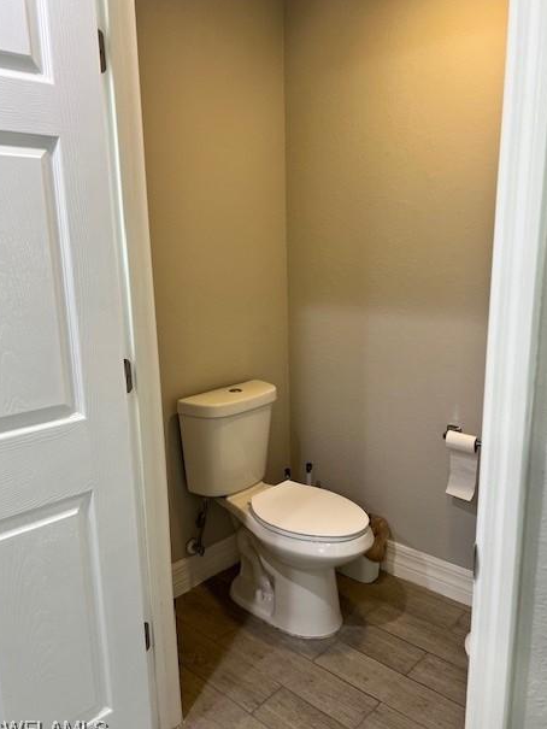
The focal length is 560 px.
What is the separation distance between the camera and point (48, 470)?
1254mm

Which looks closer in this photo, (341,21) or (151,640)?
(151,640)

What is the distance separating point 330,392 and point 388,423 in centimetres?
31

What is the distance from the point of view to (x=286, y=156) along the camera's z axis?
2487mm

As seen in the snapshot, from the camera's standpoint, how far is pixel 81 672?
1374 millimetres

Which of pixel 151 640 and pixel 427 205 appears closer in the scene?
pixel 151 640

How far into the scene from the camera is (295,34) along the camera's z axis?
234 centimetres

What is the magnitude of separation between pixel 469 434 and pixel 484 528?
1385 mm

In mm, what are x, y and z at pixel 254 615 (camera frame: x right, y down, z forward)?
(-73, 983, 2194)

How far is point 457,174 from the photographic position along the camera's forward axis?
1994 millimetres

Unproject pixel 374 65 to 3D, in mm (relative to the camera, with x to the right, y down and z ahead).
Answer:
(382, -1135, 2123)

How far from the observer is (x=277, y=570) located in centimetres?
211

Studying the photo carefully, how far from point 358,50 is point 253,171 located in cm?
61

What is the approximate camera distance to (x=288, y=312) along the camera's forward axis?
8.61ft

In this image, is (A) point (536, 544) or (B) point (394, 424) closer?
(A) point (536, 544)

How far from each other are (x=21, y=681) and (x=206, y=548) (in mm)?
1195

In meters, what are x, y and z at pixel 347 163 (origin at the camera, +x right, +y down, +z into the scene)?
(0.30, -0.82, 2.28)

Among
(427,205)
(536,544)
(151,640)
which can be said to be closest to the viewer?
(536,544)

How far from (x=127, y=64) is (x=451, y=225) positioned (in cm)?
124

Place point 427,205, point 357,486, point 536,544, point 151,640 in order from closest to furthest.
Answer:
point 536,544, point 151,640, point 427,205, point 357,486

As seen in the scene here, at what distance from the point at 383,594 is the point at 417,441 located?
0.65m

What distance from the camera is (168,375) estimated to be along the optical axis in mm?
2169

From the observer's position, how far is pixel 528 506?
739 mm
